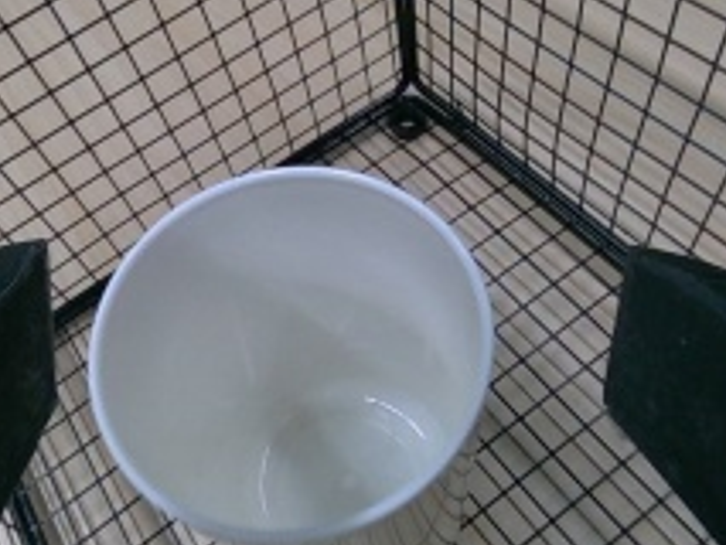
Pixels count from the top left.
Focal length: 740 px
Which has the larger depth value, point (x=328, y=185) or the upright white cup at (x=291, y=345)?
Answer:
upright white cup at (x=291, y=345)
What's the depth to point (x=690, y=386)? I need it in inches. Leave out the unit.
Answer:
3.1
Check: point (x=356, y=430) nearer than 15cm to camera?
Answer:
no
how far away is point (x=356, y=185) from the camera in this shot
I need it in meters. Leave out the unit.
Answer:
0.147
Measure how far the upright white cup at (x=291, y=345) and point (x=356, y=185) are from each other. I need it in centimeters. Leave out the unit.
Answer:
6.7
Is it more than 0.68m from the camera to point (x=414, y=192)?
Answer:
no
